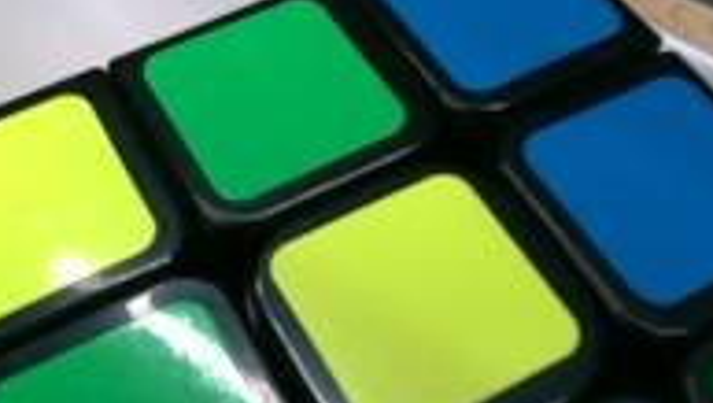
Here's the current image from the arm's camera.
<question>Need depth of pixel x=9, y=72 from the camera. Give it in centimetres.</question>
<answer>22.5 centimetres</answer>
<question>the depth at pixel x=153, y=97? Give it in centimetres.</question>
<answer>7.8 centimetres</answer>
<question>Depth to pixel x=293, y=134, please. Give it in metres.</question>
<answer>0.077 metres</answer>
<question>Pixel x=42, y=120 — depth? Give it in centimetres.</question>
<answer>7.7 centimetres</answer>
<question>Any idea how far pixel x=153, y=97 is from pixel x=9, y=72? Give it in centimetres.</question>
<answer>16.9 centimetres</answer>
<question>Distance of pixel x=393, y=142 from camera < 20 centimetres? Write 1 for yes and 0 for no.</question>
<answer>1</answer>
